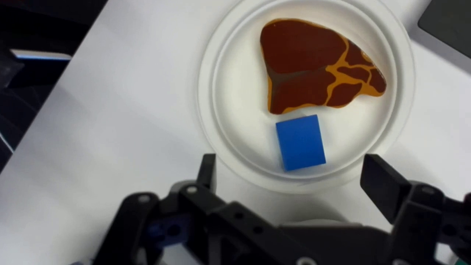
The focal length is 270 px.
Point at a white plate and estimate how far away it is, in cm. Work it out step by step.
Pixel: (360, 126)
Endpoints: (197, 96), (413, 96)
Size in the image = 413 - 197 = 216 px
Real size ≈ 16.4 cm
Distance from the camera = focal length * real size / size in the image = 270 * 16.4 / 216 = 20.5 cm
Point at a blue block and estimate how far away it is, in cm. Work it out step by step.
Pixel: (298, 131)
Endpoints: (296, 119), (305, 167)
Size in the image = sqrt((305 - 296)^2 + (167 - 119)^2) = 49 px
Real size ≈ 3.9 cm
Distance from the camera = focal length * real size / size in the image = 270 * 3.9 / 49 = 21.5 cm
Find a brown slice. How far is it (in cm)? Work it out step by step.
Pixel: (322, 72)
Endpoints: (266, 67), (367, 57)
Size in the image = sqrt((367 - 266)^2 + (67 - 57)^2) = 101 px
Real size ≈ 7.4 cm
Distance from the camera = focal length * real size / size in the image = 270 * 7.4 / 101 = 19.8 cm
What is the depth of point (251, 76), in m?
0.209
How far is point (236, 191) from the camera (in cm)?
23.2
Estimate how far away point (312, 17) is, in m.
0.198
